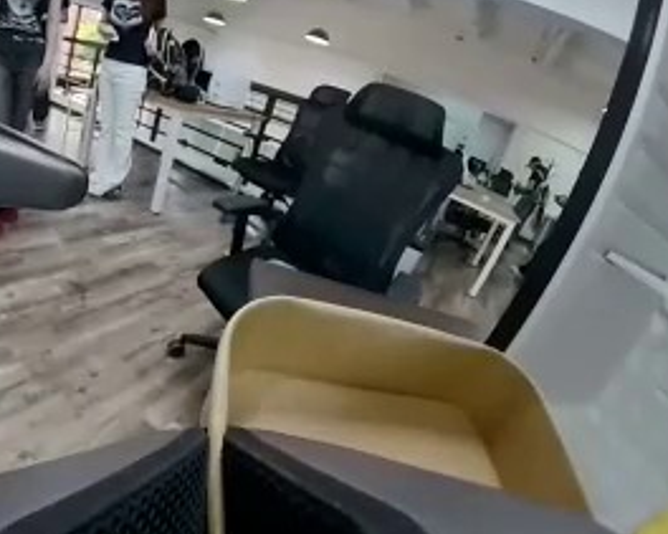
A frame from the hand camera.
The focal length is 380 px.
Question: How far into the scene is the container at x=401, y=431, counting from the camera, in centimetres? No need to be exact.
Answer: About 18 cm

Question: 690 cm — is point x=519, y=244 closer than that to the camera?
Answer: Yes

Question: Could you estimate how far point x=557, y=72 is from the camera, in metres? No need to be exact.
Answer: About 3.92 m

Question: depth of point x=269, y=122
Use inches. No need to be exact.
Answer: About 116 in

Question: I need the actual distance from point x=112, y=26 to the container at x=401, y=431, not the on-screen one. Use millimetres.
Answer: About 2418 mm

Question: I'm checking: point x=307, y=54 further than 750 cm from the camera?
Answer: No

